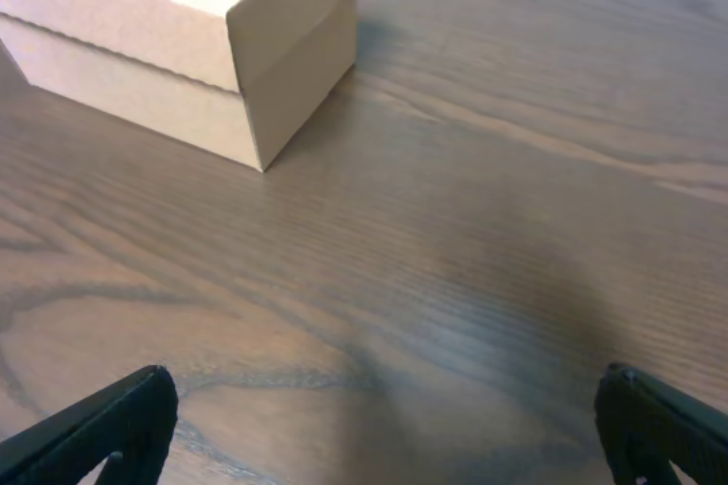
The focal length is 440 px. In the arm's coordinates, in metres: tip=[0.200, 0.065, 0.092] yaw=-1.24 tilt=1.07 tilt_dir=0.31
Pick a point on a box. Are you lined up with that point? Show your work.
Box: at (217, 72)
Spot straight below the gripper: (369, 476)
Error right in the picture ≈ -0.079 m
Error up in the picture ≈ 0.163 m
Picture right, in the arm's axes = (cos(yaw), sin(yaw)) = (cos(-1.24), sin(-1.24)) = (0.325, -0.946)
Picture up, in the arm's axes = (-sin(yaw), cos(yaw)) = (0.946, 0.325)
Move = error right * picture right + error up * picture up = -0.079 * (0.325, -0.946) + 0.163 * (0.946, 0.325) = (0.129, 0.128) m
New position = tip + move = (0.200, 0.065) + (0.129, 0.128) = (0.329, 0.193) m
Length of the move = sqrt(0.129^2 + 0.128^2) = 0.182 m
Lined up (within 0.02 m)? 0.182 >= 0.02, so no
